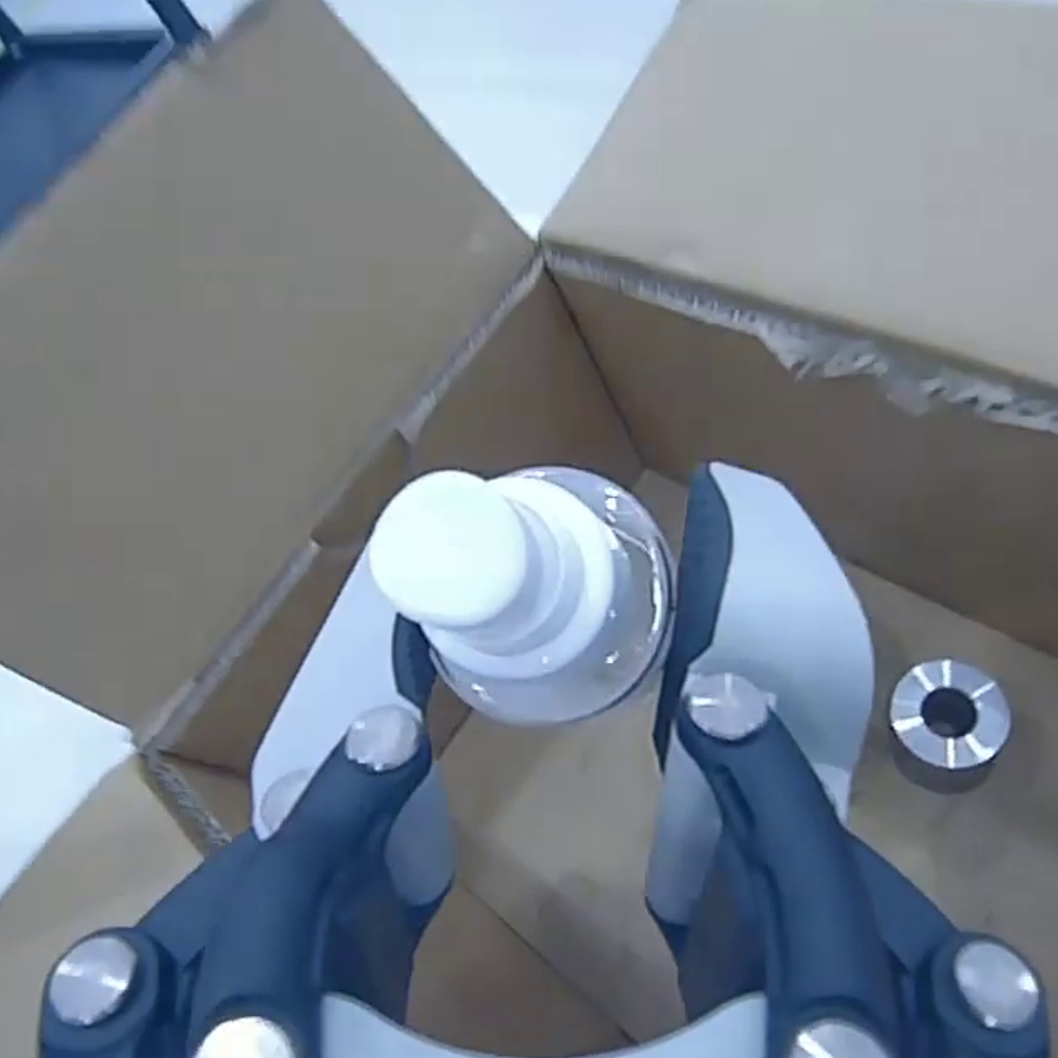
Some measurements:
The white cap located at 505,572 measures 3.0 centimetres across.
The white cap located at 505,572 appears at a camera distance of 8.9 centimetres.
